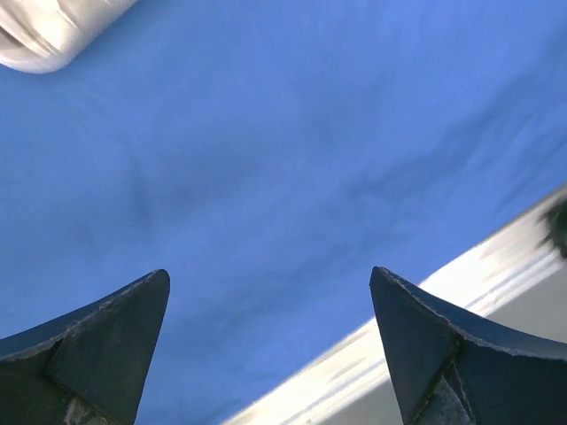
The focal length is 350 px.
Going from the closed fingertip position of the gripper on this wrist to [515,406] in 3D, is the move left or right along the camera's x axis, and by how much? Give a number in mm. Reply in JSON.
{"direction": "right", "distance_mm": 47}

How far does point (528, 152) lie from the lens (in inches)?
13.04

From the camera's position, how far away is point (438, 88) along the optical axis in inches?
11.30

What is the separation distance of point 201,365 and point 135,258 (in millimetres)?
122

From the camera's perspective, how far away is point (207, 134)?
256 mm

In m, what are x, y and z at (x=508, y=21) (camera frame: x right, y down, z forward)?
(0.182, -0.161, 0.283)

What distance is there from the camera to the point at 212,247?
0.939ft

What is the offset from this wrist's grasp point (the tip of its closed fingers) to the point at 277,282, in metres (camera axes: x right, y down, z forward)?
(-0.002, 0.035, 0.163)

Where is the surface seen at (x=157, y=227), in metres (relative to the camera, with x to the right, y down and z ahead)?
(-0.104, 0.009, 0.270)

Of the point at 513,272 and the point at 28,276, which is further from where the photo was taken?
the point at 513,272

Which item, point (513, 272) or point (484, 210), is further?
point (513, 272)

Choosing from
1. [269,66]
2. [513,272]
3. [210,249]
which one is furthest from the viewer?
[513,272]

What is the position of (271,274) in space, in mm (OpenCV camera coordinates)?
(-16, 52, 307)

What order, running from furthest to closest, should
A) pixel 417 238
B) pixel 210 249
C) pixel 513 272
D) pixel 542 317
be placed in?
pixel 542 317, pixel 513 272, pixel 417 238, pixel 210 249

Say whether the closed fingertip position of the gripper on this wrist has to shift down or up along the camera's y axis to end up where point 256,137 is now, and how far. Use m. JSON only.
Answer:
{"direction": "up", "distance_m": 0.084}

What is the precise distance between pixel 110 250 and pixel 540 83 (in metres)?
0.397

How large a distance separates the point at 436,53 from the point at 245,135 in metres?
0.168

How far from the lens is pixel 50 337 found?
78mm

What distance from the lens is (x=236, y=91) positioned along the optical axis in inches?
9.89

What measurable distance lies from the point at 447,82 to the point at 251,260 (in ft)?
0.736

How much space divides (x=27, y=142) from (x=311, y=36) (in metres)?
0.211

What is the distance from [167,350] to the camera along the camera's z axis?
1.006ft

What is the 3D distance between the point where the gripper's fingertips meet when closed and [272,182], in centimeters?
14.1

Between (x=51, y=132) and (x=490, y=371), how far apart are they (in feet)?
0.902

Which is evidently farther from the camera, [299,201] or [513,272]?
[513,272]

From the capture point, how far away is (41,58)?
20.1cm

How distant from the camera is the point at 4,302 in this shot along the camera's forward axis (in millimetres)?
262
